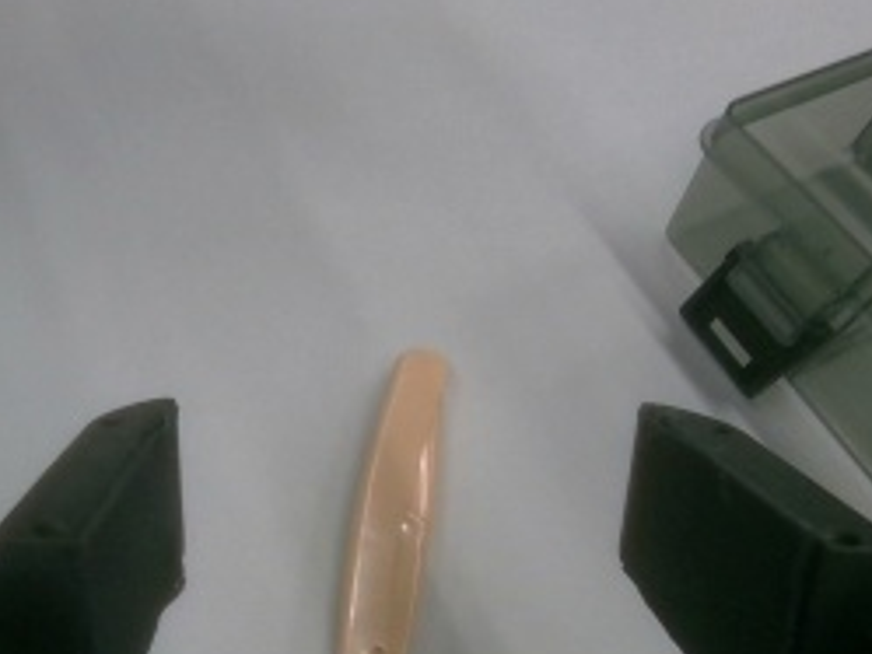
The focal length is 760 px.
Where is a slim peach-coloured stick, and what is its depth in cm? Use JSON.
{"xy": [397, 519], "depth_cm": 16.3}
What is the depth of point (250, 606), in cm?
15.8
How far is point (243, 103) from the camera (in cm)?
22.6
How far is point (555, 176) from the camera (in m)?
0.21
